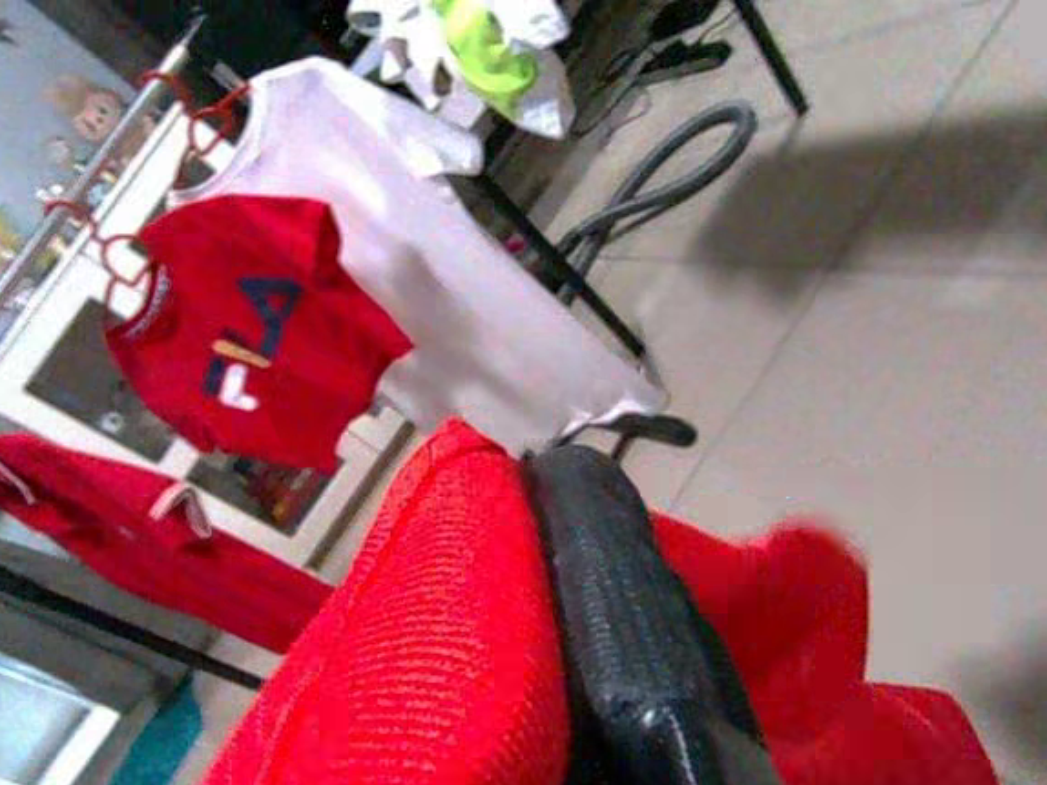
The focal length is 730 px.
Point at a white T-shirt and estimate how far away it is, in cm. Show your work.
Pixel: (504, 360)
Edges: (250, 106), (600, 421)
Size in the image = √((600 − 250)² + (421 − 106)²) = 471 px
Physical size ≈ 66.2 cm
Distance = focal length × physical size / size in the image = 730 × 66.2 / 471 = 102.6 cm
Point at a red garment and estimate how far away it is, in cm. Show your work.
Pixel: (256, 347)
Edges: (148, 252), (372, 395)
Size in the image = √((372 − 148)² + (395 − 252)²) = 266 px
Physical size ≈ 31.8 cm
Distance = focal length × physical size / size in the image = 730 × 31.8 / 266 = 87.3 cm
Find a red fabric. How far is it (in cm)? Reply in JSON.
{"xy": [402, 740], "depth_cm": 5.6}
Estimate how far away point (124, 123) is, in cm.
88.0
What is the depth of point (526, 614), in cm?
6.0
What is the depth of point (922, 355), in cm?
86.1
